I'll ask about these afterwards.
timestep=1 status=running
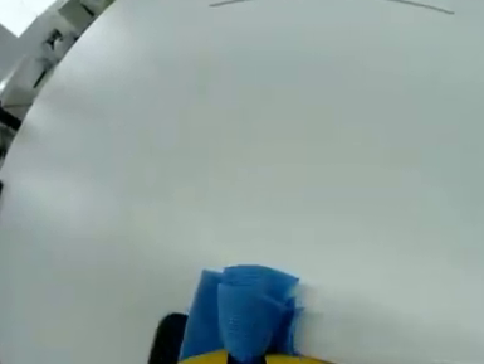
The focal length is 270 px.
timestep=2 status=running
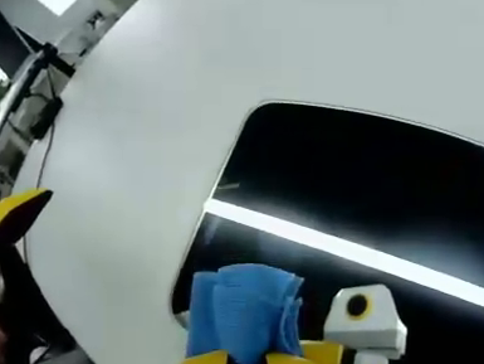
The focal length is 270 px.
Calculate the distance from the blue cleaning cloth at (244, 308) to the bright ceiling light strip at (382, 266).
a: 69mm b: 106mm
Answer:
a
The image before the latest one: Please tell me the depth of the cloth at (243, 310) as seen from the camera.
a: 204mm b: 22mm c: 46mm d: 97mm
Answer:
d
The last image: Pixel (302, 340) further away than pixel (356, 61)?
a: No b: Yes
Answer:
a
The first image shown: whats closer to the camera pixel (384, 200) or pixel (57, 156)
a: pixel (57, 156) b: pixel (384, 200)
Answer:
b
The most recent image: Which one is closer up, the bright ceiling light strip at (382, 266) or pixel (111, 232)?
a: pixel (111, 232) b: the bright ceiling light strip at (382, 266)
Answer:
b
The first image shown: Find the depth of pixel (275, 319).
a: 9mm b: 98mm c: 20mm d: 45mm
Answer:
b
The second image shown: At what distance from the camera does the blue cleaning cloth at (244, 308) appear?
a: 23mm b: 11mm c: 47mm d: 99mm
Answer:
d
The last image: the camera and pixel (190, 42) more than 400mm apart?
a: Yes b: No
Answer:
b
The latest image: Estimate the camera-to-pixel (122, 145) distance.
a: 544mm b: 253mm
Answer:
b
